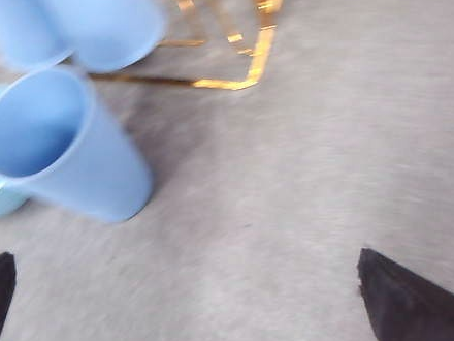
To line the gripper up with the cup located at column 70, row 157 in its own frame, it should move 2.6 in left and 1.0 in down.
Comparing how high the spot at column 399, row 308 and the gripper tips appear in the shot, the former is lower.
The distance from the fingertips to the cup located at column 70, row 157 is 6.2 in.
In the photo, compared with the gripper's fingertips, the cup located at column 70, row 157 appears higher.
